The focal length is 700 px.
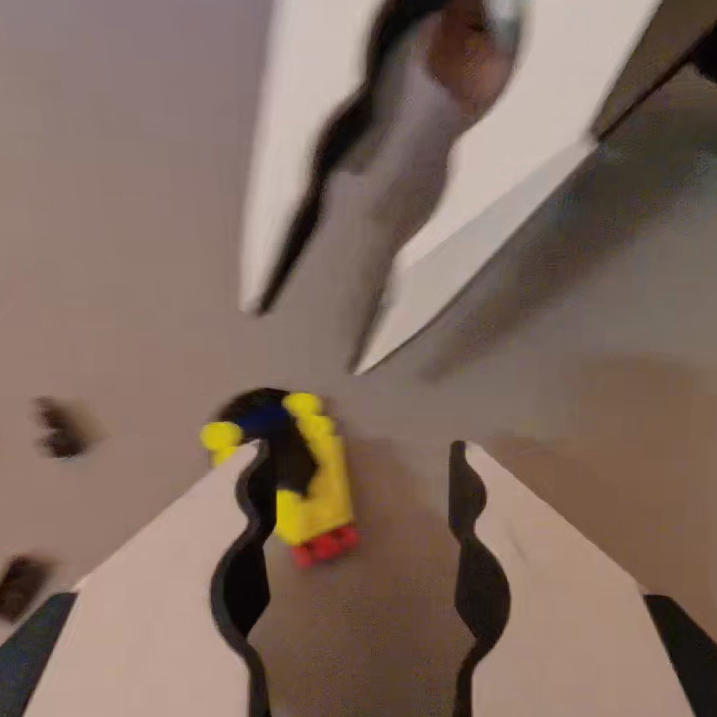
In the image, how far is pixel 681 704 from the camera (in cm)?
7.0

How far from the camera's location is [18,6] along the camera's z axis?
299mm

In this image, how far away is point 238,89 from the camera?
290 millimetres

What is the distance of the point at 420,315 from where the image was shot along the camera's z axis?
6.27 inches

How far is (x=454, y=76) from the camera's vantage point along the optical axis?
212 millimetres

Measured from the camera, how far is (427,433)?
207 millimetres

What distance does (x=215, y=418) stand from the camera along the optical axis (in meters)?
0.191
